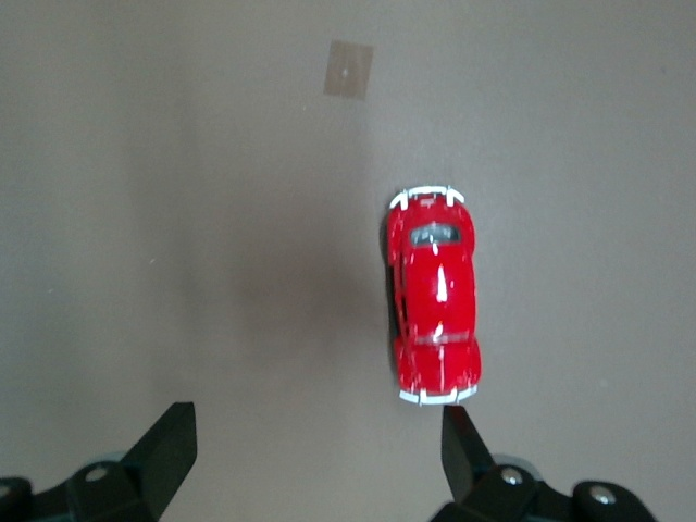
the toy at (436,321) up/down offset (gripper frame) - 3cm up.
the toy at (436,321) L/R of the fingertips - Right.
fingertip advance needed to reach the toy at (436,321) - 4cm.
